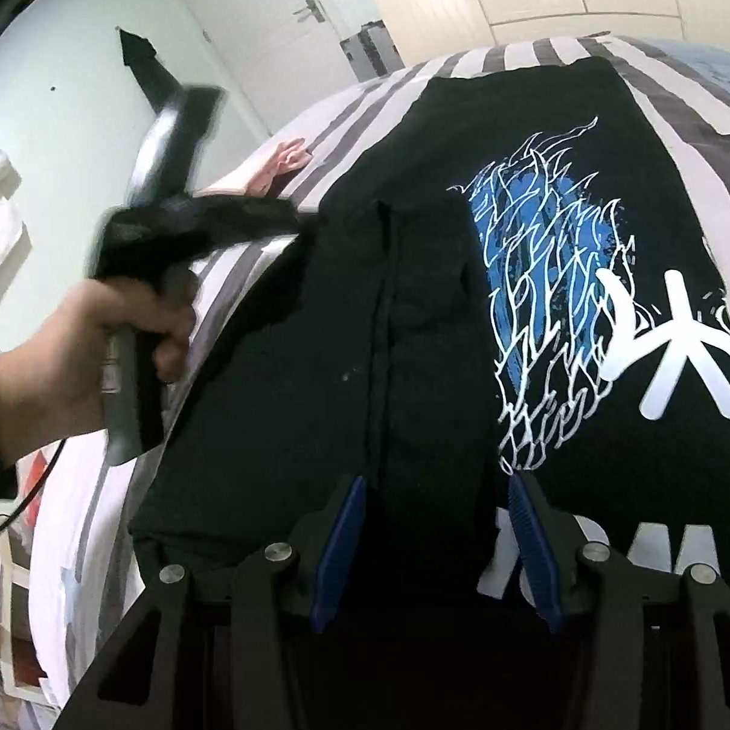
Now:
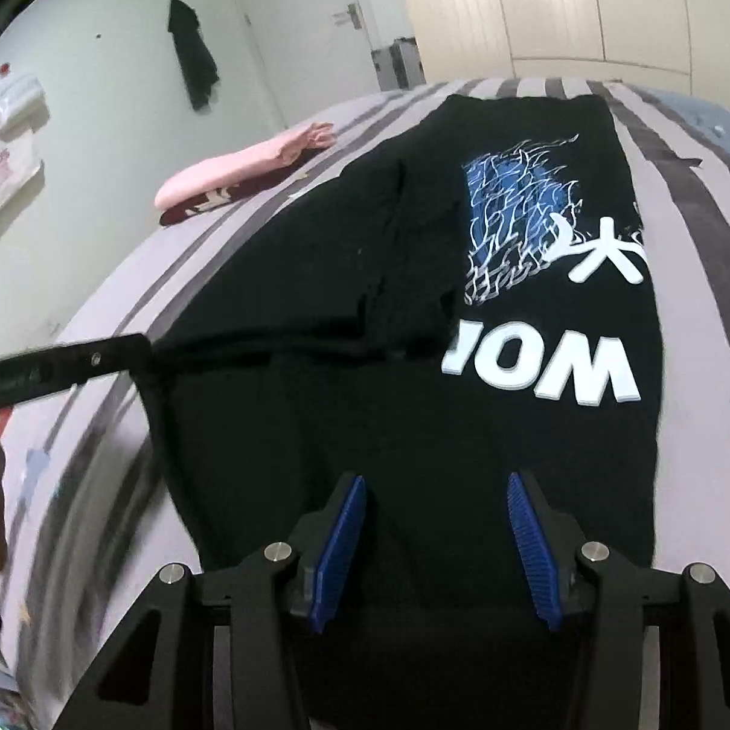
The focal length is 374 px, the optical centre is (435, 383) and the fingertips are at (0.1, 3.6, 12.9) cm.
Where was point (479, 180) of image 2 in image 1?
[487, 211]
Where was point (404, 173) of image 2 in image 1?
[389, 222]
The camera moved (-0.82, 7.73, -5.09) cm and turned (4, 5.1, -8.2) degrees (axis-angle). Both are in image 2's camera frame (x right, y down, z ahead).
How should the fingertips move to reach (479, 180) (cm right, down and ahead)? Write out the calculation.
Match in image 1: (487, 211)
Lens distortion: too large to triangulate
Estimated depth ≈ 25.7 cm
Right of the camera ≈ 3.4 cm
Down from the camera ≈ -15.7 cm
Offset = (right, down, depth) − fingertips = (3.4, -15.7, 25.7) − (0.1, 3.6, 12.9) = (3.3, -19.3, 12.8) cm
If I closed now, would that point be between the fingertips? no
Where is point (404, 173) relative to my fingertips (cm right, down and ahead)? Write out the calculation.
Match in image 1: (389, 222)
Lens distortion: too large to triangulate
Estimated depth ≈ 26.2 cm
Right of the camera ≈ -2.5 cm
Down from the camera ≈ -16.6 cm
Offset = (right, down, depth) − fingertips = (-2.5, -16.6, 26.2) − (0.1, 3.6, 12.9) = (-2.6, -20.2, 13.3) cm
If I closed now, would that point be between the fingertips? no
